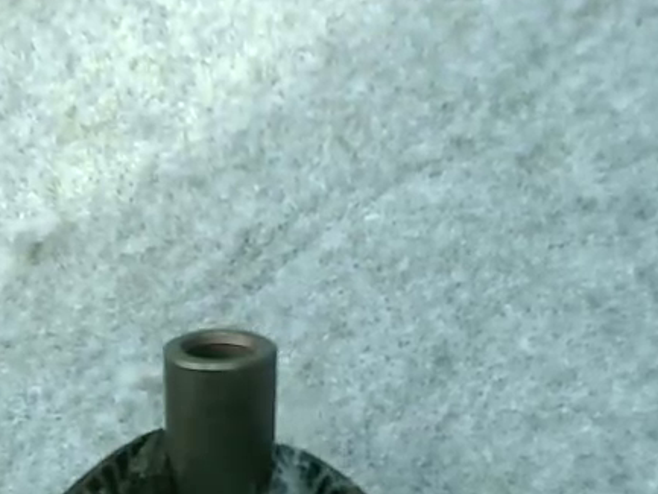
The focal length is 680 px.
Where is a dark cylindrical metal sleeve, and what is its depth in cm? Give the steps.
Location: (219, 371)
Edges: (166, 445), (272, 445)
Size in the image = 272 − 166 = 106 px
Physical size ≈ 1.7 cm
Distance from the camera = focal length × physical size / size in the image = 680 × 1.7 / 106 = 10.9 cm
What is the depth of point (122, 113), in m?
0.174
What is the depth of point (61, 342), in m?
0.172
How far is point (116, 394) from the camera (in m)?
0.168
